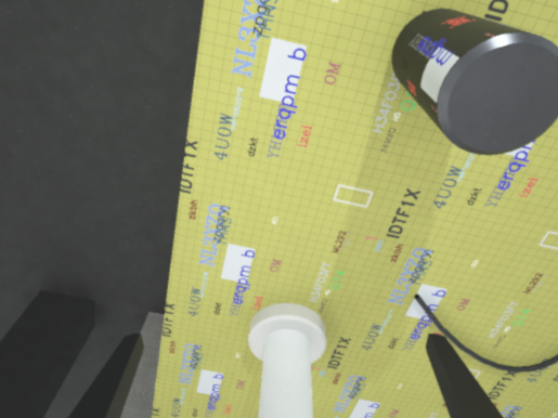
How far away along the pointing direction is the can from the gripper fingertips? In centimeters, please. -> 10.5 centimetres
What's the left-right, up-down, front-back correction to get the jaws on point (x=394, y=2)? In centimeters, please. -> Right: 8.4 centimetres, up: 8.8 centimetres and forward: 22.7 centimetres
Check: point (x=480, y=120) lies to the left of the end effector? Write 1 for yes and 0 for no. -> 0
